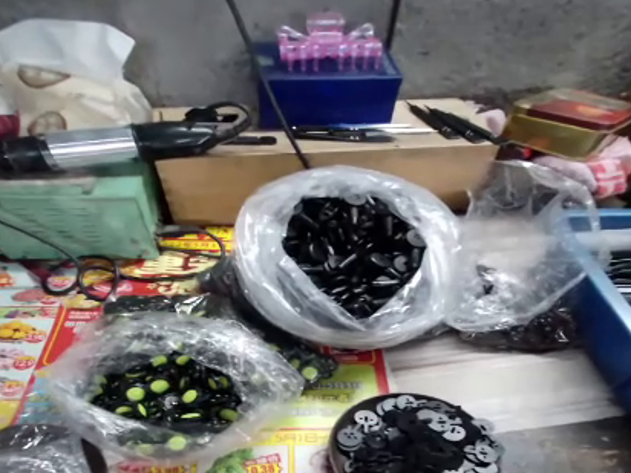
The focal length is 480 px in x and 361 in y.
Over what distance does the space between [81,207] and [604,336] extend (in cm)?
46.3

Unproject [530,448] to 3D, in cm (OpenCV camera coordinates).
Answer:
(16.3, 20.6, 31.8)

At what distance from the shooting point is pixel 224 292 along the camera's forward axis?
0.41 metres

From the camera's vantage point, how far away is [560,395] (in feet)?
1.21

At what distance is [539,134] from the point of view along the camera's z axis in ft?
1.93

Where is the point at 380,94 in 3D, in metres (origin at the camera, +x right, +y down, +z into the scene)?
(0.062, -0.168, 0.534)

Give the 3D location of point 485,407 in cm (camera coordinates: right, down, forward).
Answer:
(13.9, 17.9, 35.7)

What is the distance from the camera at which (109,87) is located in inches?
20.63

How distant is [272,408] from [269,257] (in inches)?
5.92

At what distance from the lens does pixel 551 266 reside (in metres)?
0.42

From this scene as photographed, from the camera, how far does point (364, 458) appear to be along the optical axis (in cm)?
28.4

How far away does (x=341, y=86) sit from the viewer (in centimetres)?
52.2

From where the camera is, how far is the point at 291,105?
0.52 m

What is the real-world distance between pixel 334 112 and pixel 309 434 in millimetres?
401

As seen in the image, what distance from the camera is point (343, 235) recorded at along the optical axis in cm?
41.8
